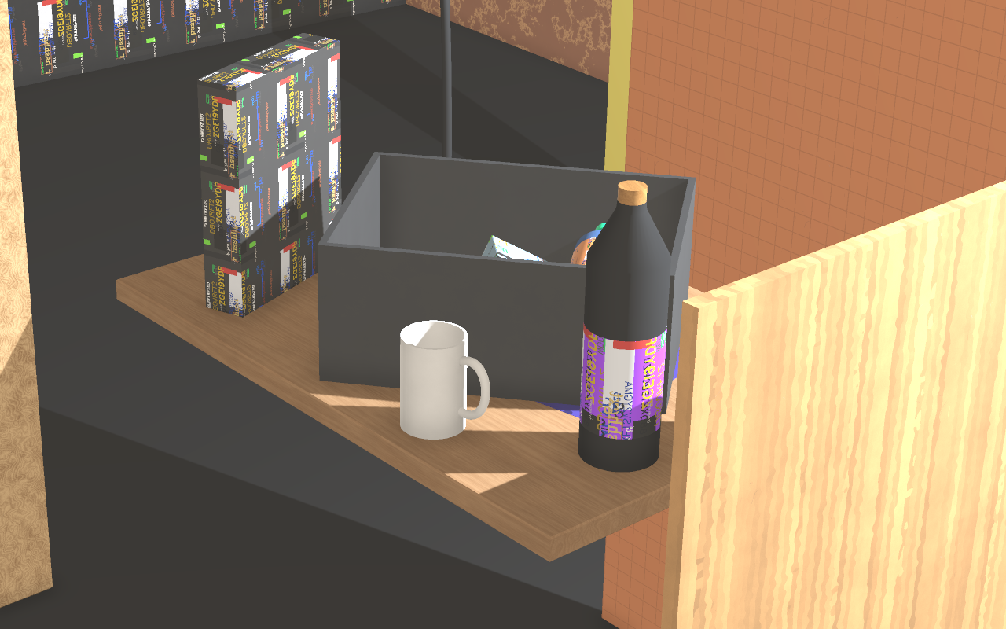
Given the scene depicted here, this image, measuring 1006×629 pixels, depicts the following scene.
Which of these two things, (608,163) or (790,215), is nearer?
(790,215)

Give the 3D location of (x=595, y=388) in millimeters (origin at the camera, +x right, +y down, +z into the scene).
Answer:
(97, 77, 2243)

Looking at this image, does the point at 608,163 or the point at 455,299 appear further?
the point at 608,163

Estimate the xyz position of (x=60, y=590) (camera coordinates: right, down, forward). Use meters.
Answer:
(-0.764, 0.475, 3.670)

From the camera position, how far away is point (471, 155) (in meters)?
5.620

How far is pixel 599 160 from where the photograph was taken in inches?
220.68

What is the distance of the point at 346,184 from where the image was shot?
17.752ft

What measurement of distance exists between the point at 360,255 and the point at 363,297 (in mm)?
51

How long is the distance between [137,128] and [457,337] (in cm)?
356.7

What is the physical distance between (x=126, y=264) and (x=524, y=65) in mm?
1777

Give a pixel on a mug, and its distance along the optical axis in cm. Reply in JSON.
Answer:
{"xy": [437, 380], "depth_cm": 229.7}

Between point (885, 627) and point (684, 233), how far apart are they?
1.637 feet

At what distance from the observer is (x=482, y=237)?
8.731ft

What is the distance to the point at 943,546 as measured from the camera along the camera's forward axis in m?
2.300

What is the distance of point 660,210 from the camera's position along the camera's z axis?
8.557 feet

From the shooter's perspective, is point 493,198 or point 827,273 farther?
point 493,198

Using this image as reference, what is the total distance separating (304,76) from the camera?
2593 millimetres

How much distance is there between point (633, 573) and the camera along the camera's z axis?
3534 mm
